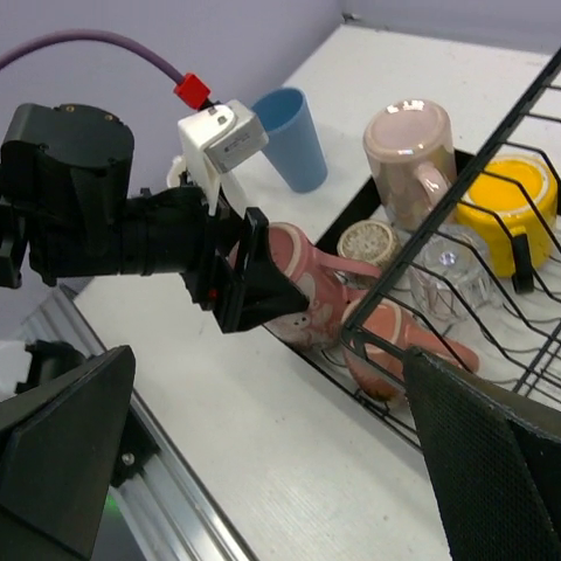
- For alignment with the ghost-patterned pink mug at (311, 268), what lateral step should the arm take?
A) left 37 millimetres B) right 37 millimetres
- B
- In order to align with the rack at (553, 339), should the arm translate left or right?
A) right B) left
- A
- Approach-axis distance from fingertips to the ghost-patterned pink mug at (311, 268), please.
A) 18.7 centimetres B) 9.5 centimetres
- A
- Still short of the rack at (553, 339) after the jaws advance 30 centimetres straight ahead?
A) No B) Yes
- A
